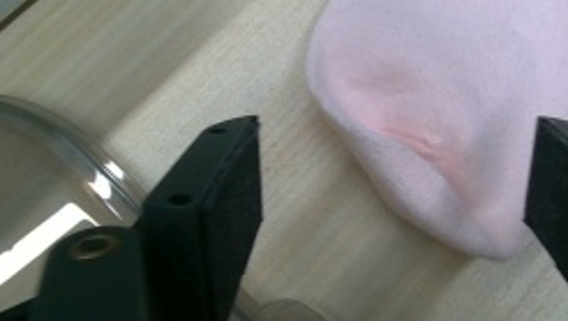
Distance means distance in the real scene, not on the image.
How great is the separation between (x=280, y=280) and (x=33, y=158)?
0.070 meters

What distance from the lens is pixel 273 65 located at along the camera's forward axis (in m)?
0.137

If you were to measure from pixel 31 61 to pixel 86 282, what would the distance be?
0.099 metres

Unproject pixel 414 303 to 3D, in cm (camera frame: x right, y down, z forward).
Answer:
(3.2, 3.5, 11.9)

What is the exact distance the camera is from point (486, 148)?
0.125 meters

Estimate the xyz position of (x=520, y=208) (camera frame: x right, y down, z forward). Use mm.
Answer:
(61, 12, 121)

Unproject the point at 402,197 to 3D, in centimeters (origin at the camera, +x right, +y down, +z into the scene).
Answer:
(3.0, 0.9, 12.5)

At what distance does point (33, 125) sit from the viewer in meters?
0.137

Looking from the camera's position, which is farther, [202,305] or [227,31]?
[227,31]

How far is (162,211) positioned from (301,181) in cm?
6.0

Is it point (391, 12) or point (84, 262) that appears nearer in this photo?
point (84, 262)

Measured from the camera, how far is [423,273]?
12.0 cm

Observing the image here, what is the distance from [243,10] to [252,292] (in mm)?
76

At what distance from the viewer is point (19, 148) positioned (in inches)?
5.43

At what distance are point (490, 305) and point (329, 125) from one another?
2.39 inches

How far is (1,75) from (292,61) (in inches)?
3.01

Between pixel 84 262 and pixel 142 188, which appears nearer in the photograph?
pixel 84 262

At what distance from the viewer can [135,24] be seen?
144 millimetres

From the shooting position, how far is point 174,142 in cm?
13.5

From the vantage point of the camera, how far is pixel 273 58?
13.7cm

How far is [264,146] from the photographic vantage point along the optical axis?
13.2 centimetres
